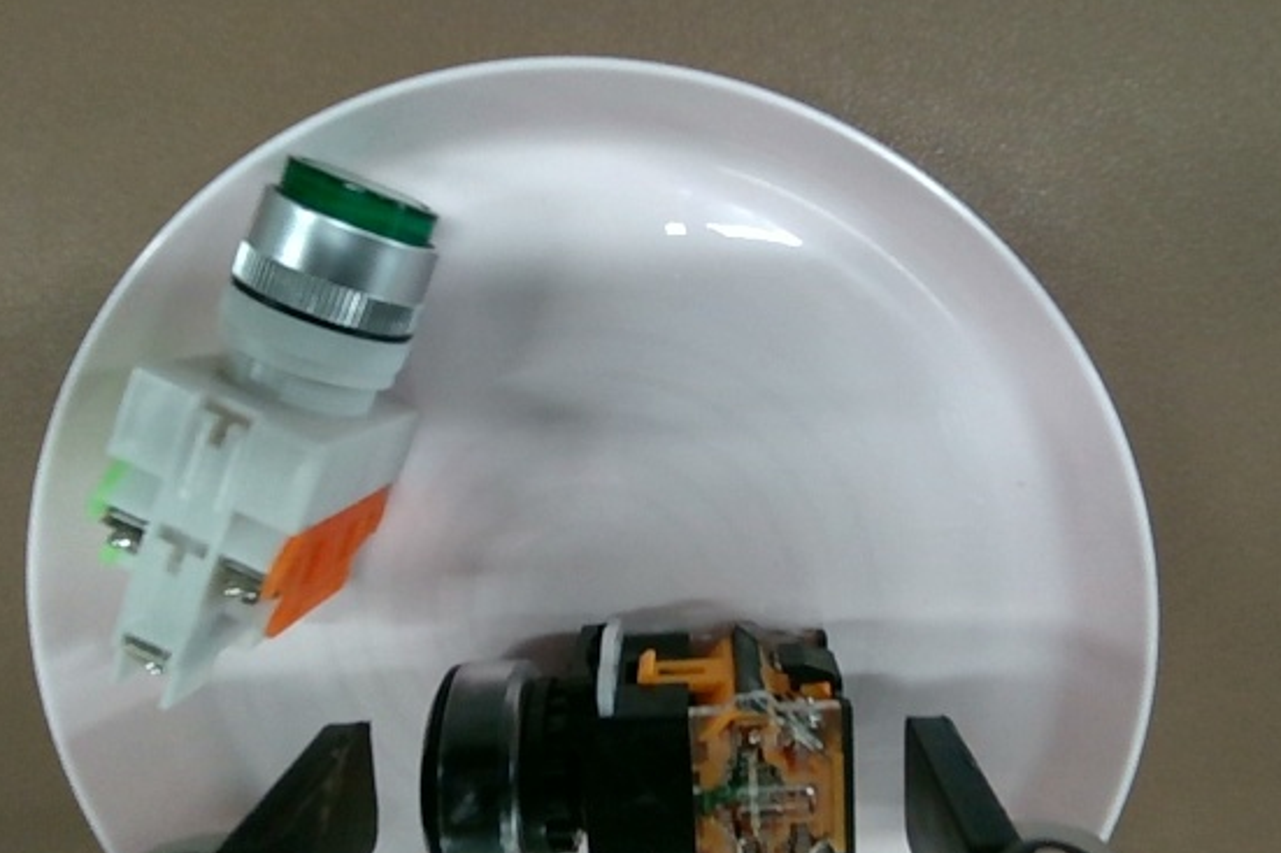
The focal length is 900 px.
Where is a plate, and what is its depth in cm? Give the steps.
Location: (731, 375)
Endpoints: (33, 510), (1142, 510)
Size in pixels = 1142 - 33 = 1109 px
Actual size: about 17.7 cm
Depth = focal length * actual size / size in pixels = 900 * 17.7 / 1109 = 14.4 cm
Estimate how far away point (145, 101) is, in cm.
15.3
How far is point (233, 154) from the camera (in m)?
0.154
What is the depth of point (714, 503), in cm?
15.6
